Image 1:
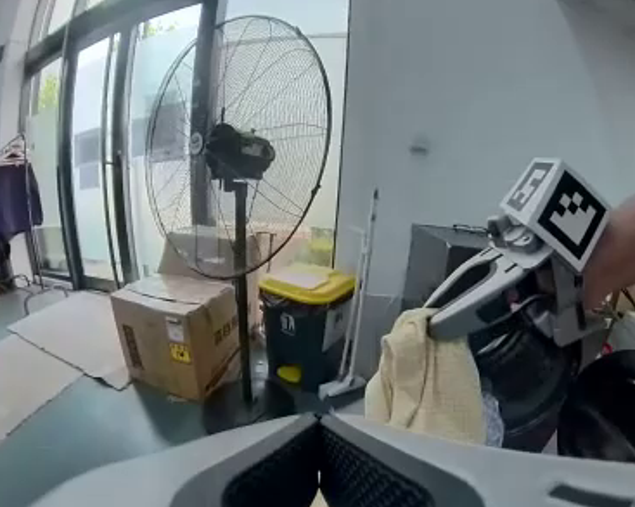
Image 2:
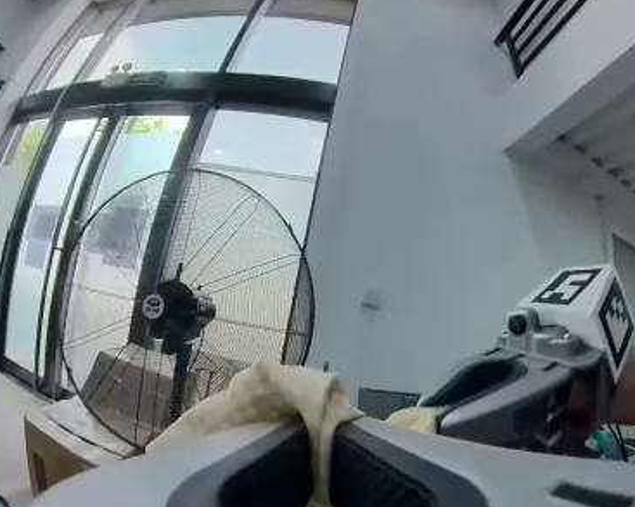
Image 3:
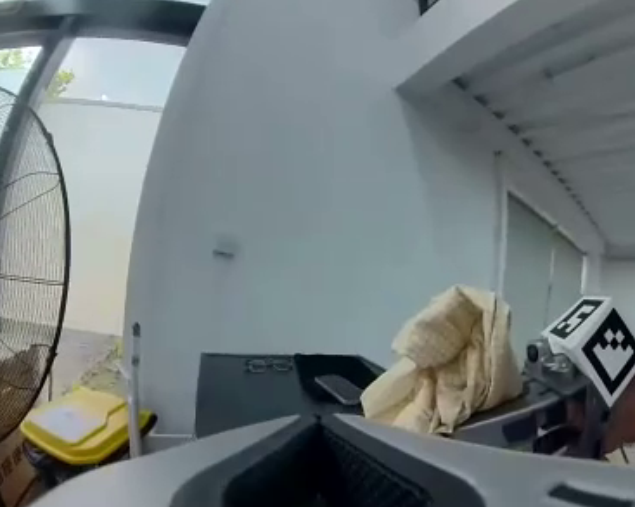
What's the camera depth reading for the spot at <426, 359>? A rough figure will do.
0.19 meters.
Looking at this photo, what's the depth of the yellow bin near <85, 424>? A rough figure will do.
0.56 meters.
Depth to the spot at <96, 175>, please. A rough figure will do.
1.09 meters.
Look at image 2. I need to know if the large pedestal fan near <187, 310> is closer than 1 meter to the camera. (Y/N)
Y.
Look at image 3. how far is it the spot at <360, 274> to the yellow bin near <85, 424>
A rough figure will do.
1.31 meters.
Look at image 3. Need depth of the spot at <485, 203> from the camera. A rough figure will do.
1.83 meters.
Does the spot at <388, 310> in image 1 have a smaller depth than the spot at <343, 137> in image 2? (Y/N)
Y.
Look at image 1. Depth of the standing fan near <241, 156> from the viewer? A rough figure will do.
0.73 meters.
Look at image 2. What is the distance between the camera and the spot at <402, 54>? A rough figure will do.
1.64 meters.
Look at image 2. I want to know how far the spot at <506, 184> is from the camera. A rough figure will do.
1.48 meters.
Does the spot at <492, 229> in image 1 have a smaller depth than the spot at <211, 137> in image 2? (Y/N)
Y.
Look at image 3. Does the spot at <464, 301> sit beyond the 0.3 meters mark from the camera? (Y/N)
N.
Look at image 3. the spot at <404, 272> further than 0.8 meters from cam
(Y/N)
Y.
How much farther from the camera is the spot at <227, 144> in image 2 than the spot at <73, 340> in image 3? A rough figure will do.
0.80 meters.
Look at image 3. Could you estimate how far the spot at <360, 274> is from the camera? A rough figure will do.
1.31 meters.
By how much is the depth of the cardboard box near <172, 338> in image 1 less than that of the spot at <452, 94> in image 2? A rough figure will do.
0.65 meters.
